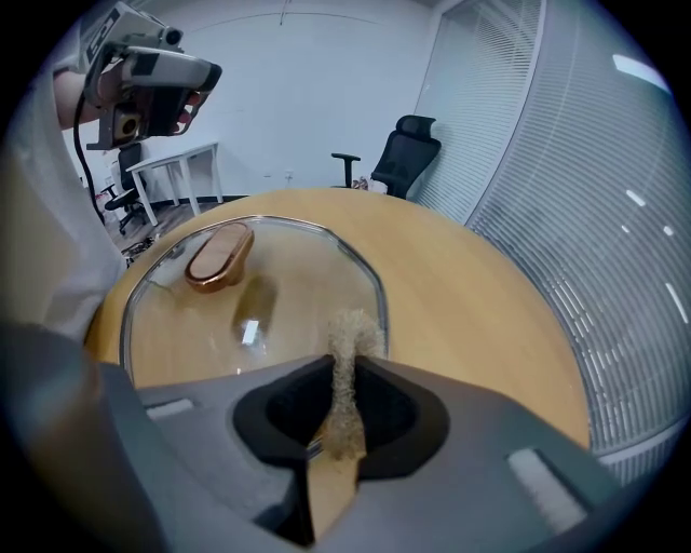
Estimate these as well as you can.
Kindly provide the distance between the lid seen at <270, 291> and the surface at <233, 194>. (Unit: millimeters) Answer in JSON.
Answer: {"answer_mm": 2271}
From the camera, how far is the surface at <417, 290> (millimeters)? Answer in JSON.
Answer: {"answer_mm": 218}
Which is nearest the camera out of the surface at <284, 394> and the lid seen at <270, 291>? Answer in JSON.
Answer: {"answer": "surface at <284, 394>"}
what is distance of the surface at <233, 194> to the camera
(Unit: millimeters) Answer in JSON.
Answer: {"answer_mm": 1689}
